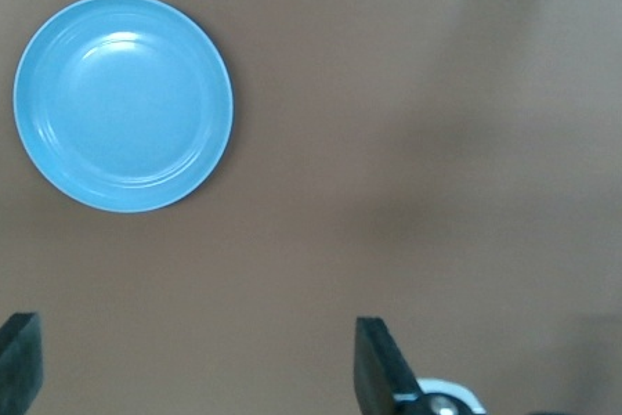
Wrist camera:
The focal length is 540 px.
> What translation of the gripper, in its own frame, lands the fingertips on the blue plate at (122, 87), in inches? Use signs: + is right and up and forward.
(-3.7, 2.5, 13.7)
